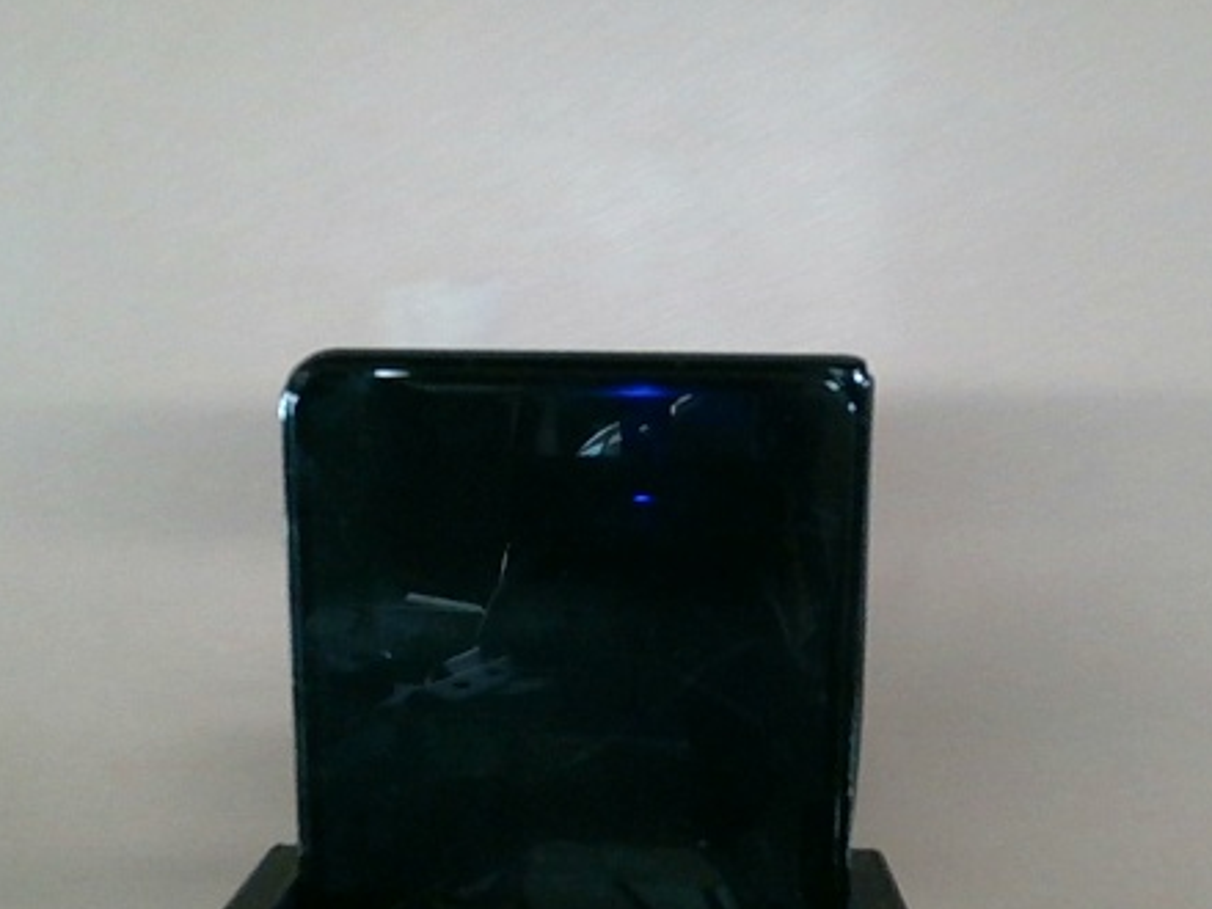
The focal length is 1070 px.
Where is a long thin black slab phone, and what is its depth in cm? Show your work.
Pixel: (579, 723)
Edges: (298, 742), (858, 742)
Size in the image = 858 - 298 = 560 px
Actual size ≈ 7.1 cm
Distance from the camera = focal length × actual size / size in the image = 1070 × 7.1 / 560 = 13.6 cm
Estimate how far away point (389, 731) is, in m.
0.14
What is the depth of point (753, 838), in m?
0.14
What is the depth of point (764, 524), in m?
0.13
